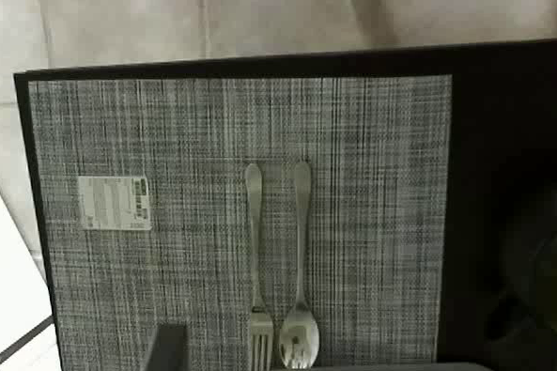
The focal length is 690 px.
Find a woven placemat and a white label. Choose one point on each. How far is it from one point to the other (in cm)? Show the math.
Woven placemat: pixel (367, 146), depth ~ 51.1 cm
White label: pixel (116, 202), depth ~ 57.2 cm
Gap across the image ~ 20.1 cm
Depth gap = 57.2 - 51.1 = 6.1 cm
Straight-line distance = sqrt(gap across the image**2 + depth gap**2) = sqrt(20.1**2 + 6.1**2) = 21.0 cm
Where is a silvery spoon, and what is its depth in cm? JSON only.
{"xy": [301, 337], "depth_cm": 56.3}
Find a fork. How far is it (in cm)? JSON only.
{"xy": [260, 337], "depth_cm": 57.7}
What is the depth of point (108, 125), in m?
0.551
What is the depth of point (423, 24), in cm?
115.1
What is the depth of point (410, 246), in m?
0.529
